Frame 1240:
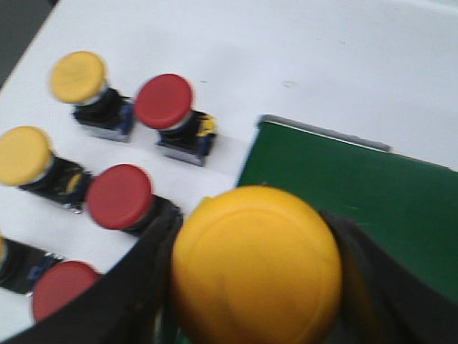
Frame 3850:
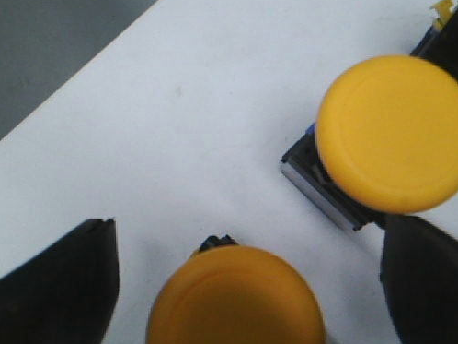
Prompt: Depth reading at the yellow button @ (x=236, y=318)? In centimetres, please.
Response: 9.8

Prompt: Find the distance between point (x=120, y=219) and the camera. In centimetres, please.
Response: 17.8

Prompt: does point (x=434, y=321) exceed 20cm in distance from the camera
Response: no

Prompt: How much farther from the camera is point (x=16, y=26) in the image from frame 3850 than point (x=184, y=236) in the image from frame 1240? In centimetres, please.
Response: 90.9

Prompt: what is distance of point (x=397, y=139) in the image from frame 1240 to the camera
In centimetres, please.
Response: 32.6

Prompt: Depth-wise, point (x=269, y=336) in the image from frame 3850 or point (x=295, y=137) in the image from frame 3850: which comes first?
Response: point (x=269, y=336) in the image from frame 3850

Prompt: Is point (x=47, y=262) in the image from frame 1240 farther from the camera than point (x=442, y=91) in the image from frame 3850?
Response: yes

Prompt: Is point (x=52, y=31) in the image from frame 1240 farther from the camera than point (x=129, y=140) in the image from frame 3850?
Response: yes

